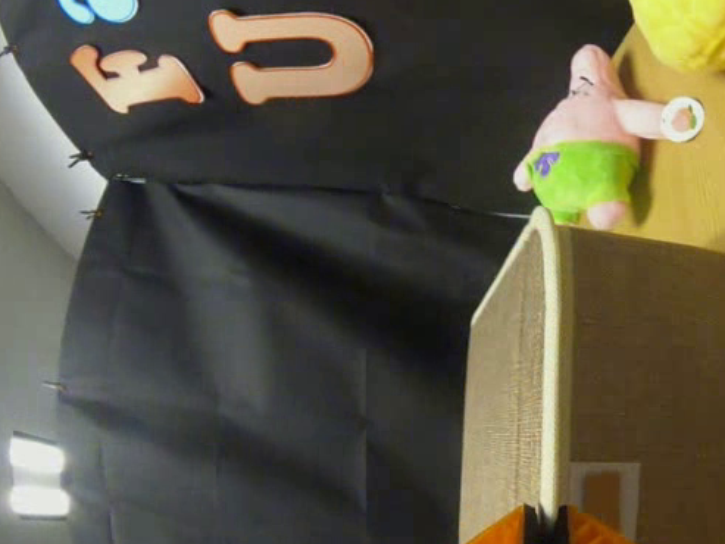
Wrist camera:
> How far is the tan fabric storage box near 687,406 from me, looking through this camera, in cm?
approximately 14.9 cm
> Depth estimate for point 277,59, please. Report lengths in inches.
approximately 33.3 in
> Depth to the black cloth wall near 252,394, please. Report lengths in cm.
approximately 106.1 cm
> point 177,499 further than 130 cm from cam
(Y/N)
N
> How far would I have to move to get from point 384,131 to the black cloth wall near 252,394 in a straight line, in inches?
approximately 28.2 in
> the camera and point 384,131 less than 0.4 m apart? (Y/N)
N
